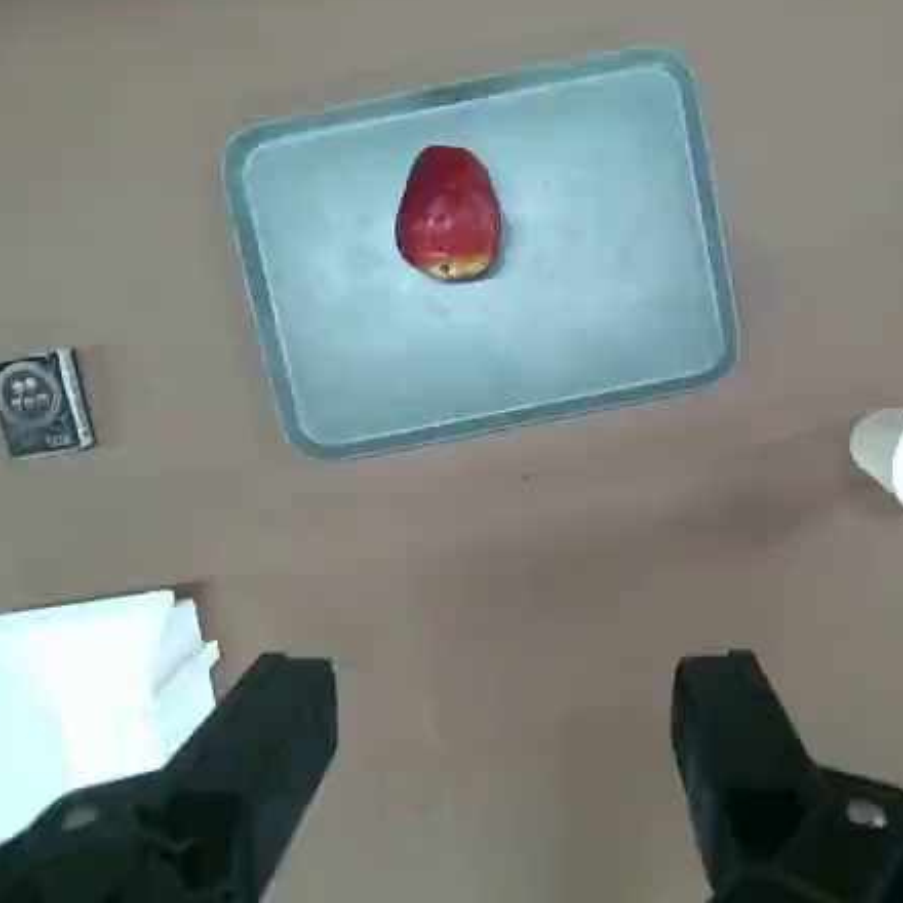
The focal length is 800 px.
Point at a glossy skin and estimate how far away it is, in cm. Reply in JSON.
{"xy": [446, 224], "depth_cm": 51.2}
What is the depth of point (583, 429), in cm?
61.0
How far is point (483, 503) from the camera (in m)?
0.61
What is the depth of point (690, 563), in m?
0.62
